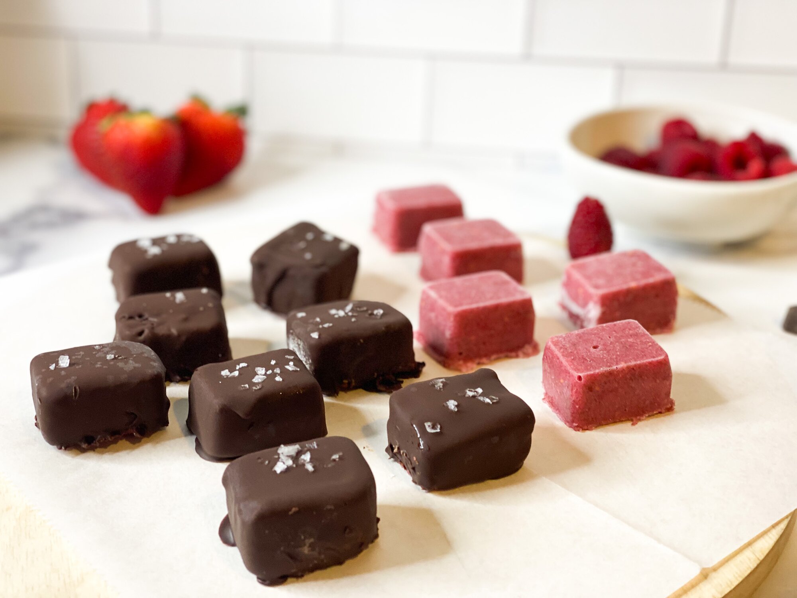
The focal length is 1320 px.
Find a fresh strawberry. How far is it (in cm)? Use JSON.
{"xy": [143, 156], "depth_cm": 55.6}
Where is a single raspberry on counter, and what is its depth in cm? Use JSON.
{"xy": [589, 229], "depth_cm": 51.1}
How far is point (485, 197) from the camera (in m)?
0.59
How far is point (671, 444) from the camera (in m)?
0.43
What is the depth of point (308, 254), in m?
0.48
